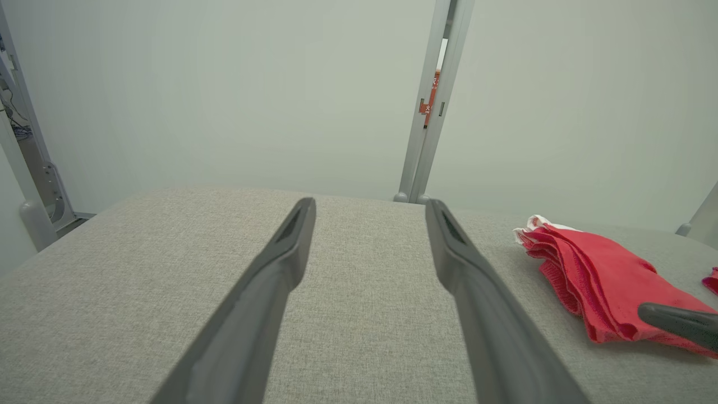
Input: I need to know which of the surface at <306, 323> and the surface at <594, 75> is farther from the camera.
Output: The surface at <594, 75>.
Input: From where this photo was taken, how far away is the surface at <616, 90>? Roughly is fine.
Output: ~67 cm.
Input: Is the surface at <466, 271> further back in the scene than the surface at <350, 26>? (Y/N)
Output: N.
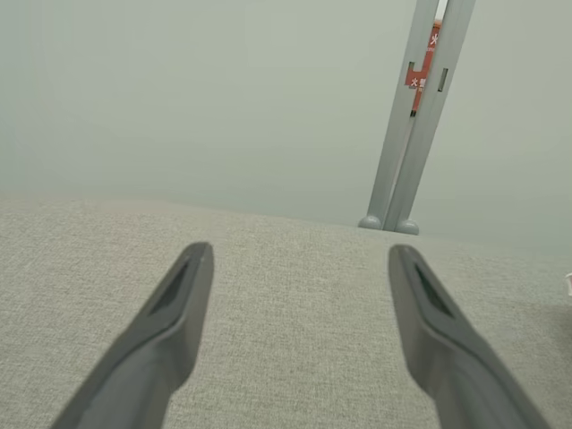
Input: I need to know which of the surface at <486, 202> and the surface at <263, 428> is farther from the camera.
Output: The surface at <486, 202>.
Input: From where this photo was taken, how far away is the surface at <100, 146>? Roughly is fine.
Output: ~73 cm.
Input: Is the surface at <175, 312> further back in the scene than the surface at <15, 216>? (Y/N)
Output: N.
